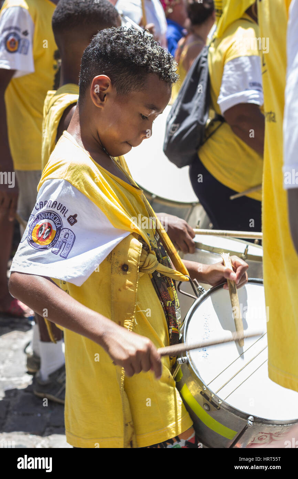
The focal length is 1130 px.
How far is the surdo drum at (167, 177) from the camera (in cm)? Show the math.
Edges: (167, 106), (210, 228)
Real size ≈ 38.9 cm
Size in pixels = √((210 - 167)² + (228 - 106)²) = 129 px
Depth = focal length · real size / size in pixels = 1130 · 38.9 / 129 = 340.8 cm
